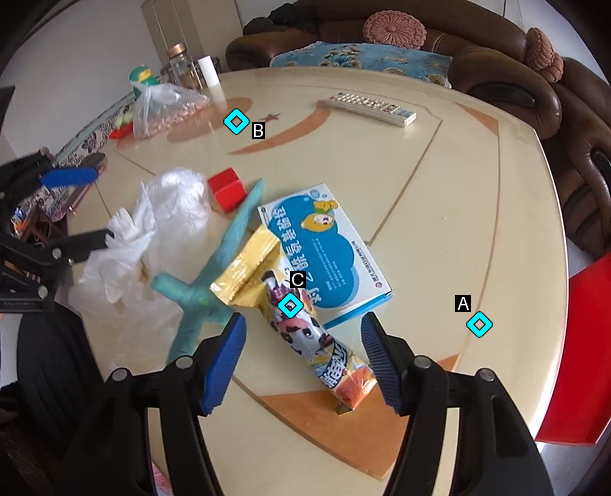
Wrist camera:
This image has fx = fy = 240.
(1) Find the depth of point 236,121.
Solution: Point 236,121 sits 0.350 m from the camera.
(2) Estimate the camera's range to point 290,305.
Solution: The camera sees point 290,305 at a depth of 0.099 m.
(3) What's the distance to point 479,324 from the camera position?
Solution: Point 479,324 sits 0.129 m from the camera.
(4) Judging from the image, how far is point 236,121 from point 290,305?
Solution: The distance of point 236,121 from point 290,305 is about 0.377 m.
